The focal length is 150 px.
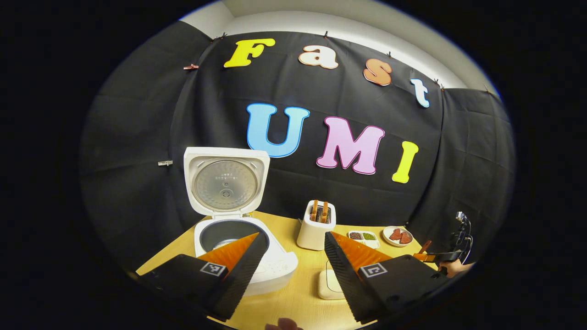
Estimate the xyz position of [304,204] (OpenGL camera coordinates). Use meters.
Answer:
(0.060, -0.229, -0.782)

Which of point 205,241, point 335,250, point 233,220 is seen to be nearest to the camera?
point 335,250

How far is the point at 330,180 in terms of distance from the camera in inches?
29.64

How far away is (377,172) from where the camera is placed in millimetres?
737

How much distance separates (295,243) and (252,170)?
1.306 feet

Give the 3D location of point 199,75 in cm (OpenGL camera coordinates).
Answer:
(-59.7, 66.5, -60.5)

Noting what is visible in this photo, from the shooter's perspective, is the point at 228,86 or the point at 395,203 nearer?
the point at 228,86

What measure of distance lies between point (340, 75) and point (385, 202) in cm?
90.1

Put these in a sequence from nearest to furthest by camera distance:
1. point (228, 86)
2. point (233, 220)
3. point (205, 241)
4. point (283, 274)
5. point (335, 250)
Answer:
point (335, 250)
point (283, 274)
point (205, 241)
point (233, 220)
point (228, 86)

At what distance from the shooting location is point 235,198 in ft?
1.370

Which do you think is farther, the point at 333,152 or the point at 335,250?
the point at 333,152

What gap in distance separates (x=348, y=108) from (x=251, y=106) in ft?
1.659

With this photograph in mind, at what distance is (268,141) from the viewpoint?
2.358 feet

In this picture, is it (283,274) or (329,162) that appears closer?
(283,274)

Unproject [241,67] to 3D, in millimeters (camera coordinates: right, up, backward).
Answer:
(-300, 662, -623)

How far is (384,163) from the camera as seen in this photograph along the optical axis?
724 millimetres

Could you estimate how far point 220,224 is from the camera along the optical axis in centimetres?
37.8

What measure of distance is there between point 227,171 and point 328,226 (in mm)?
384

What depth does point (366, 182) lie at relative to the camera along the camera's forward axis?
0.751m

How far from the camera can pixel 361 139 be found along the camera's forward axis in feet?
2.310

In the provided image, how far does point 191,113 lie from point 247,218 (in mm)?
759

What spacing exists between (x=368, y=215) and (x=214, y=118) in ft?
3.676

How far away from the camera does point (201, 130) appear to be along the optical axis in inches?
27.43
